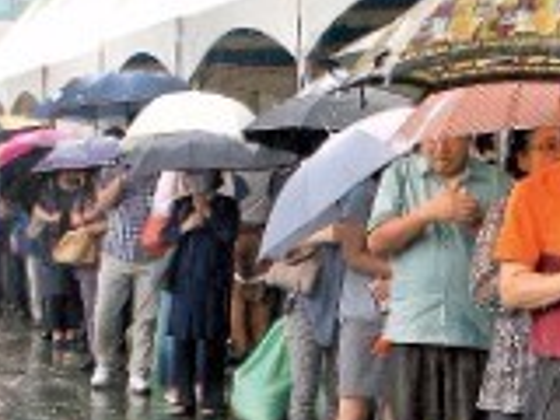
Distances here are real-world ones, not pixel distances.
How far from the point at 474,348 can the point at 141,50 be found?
42.0 ft

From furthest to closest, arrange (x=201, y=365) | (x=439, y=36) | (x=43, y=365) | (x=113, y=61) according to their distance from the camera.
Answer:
(x=113, y=61) → (x=43, y=365) → (x=201, y=365) → (x=439, y=36)

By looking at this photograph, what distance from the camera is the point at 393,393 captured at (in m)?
8.58

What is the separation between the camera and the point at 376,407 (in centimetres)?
1099

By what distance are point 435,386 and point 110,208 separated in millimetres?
8163

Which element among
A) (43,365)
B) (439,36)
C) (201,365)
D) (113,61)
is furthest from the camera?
(113,61)

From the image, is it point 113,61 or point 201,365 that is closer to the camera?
point 201,365

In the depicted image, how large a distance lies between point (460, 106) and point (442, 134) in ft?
0.53

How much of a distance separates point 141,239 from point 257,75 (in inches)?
420

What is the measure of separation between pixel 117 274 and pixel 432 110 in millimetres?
7541

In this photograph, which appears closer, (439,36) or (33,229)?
(439,36)

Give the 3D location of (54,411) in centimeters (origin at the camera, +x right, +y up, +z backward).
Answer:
(-136, -123, -1494)

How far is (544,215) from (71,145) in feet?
37.6

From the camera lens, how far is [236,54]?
24574 mm

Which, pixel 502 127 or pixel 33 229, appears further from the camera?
pixel 33 229

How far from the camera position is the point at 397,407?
857 cm

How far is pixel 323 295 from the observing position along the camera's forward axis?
1116 cm

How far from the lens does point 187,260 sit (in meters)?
13.8

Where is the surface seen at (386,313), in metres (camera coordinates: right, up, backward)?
(0.41, -0.40, -9.32)

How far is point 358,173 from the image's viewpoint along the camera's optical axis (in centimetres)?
929

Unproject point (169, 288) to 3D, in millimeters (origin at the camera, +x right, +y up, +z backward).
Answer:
(-626, -452, -13976)

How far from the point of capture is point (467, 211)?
8.44 meters

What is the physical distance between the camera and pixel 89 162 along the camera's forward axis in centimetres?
1727
